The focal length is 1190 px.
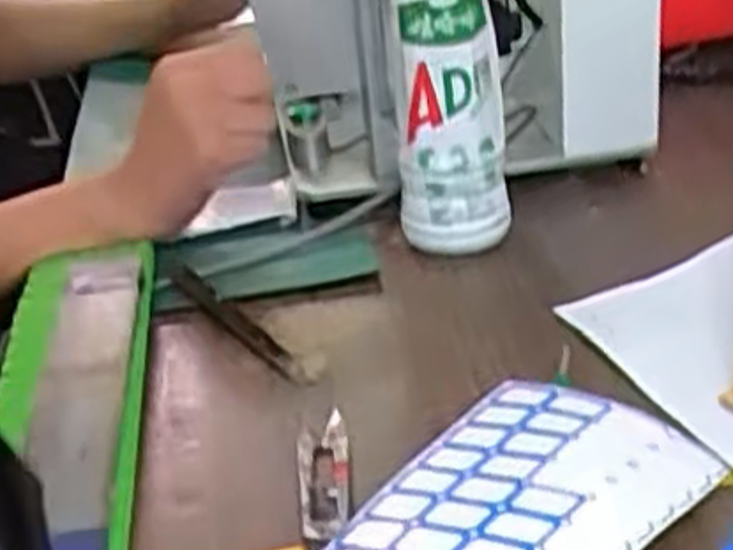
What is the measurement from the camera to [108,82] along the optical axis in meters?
1.208

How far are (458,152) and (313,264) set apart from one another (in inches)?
4.44

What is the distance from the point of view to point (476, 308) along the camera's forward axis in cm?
66.6

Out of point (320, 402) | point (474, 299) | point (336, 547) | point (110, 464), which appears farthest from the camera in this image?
point (474, 299)

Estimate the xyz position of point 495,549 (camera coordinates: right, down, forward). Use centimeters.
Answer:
(4.8, 10.3, 44.6)

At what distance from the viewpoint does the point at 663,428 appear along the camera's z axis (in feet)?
1.710

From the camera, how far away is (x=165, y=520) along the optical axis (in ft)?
1.759

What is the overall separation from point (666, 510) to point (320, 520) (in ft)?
0.478

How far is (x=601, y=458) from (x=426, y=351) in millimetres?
171

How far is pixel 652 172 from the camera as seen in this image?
80.9 cm

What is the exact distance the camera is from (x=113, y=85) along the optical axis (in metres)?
1.199

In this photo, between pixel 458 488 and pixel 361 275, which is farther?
pixel 361 275

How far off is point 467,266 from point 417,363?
110 mm

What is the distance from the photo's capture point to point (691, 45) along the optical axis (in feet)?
3.226

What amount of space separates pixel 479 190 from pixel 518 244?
0.043 m

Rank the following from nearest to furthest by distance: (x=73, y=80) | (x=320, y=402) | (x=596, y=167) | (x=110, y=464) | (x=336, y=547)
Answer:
1. (x=336, y=547)
2. (x=110, y=464)
3. (x=320, y=402)
4. (x=596, y=167)
5. (x=73, y=80)

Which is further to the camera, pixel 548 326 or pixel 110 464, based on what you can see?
pixel 548 326

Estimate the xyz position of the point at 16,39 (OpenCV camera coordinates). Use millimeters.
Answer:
(-367, -247, 1286)

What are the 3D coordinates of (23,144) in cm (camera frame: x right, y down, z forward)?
(-35.2, -13.5, 125.8)

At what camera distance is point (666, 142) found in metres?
0.816

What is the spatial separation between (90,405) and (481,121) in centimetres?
28.8

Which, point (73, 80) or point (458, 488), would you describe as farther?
point (73, 80)

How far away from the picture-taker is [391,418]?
24.02 inches
